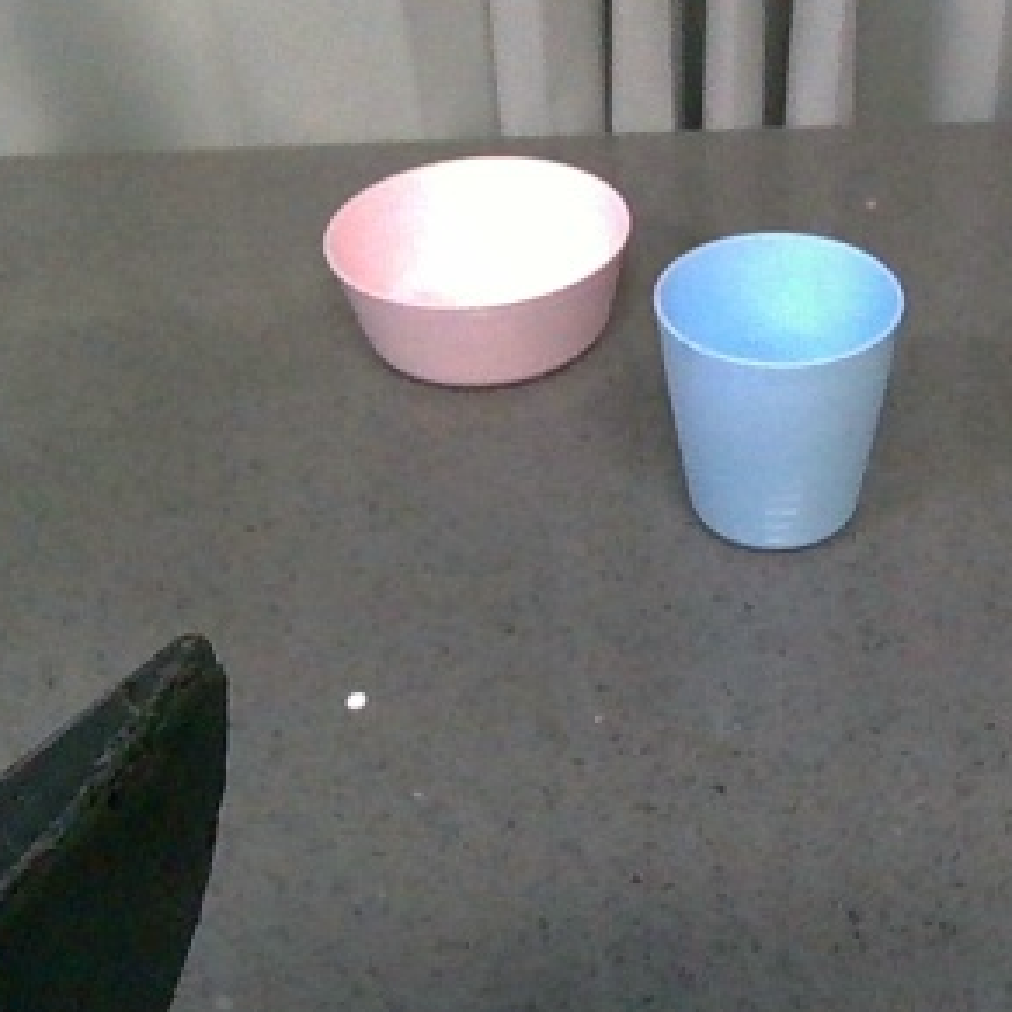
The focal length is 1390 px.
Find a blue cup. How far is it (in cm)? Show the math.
Pixel: (784, 321)
Edges: (778, 234), (778, 547)
Apparent size = 547 - 234 = 313 px
True size: about 10.2 cm
Depth = focal length * true size / apparent size = 1390 * 10.2 / 313 = 45.3 cm
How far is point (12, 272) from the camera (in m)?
0.613
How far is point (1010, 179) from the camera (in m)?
0.672
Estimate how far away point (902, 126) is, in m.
0.725
